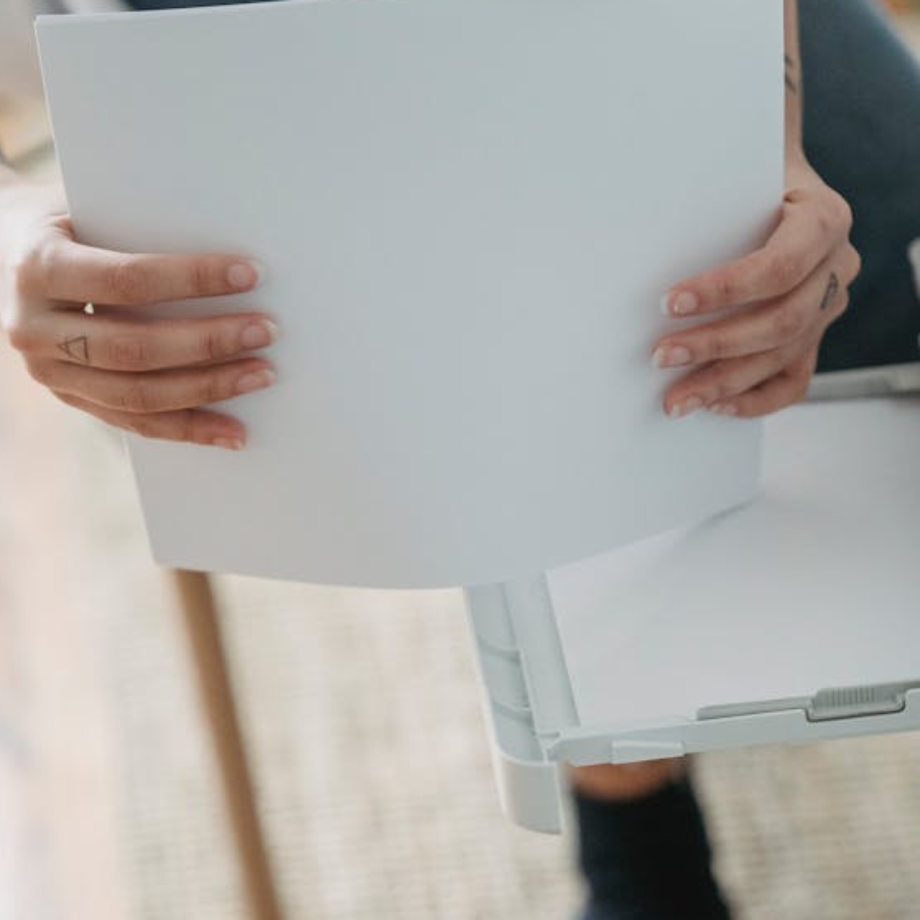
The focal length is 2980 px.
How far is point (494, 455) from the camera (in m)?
1.14
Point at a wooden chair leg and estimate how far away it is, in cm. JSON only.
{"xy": [234, 767], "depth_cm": 170.7}
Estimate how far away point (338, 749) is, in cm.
200.8
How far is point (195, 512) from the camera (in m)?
1.19
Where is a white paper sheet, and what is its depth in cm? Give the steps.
Position in the image: (443, 254)
Opposite edges: (132, 448), (775, 147)
Size in pixels = sqrt((775 - 132)^2 + (448 - 147)^2) = 710 px
True size ≈ 25.9 cm
Depth = focal length * true size / size in pixels = 2980 * 25.9 / 710 = 108.7 cm
